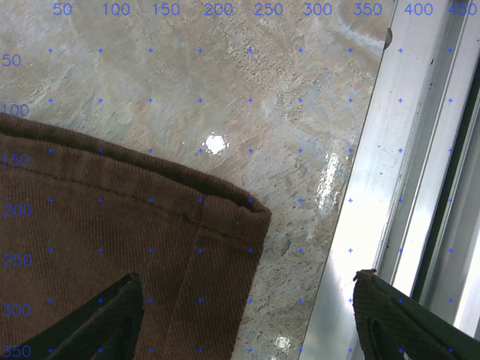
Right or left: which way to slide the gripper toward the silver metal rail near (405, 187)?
Right, that's it.
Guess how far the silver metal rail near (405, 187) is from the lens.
Roughly 12.5 centimeters.
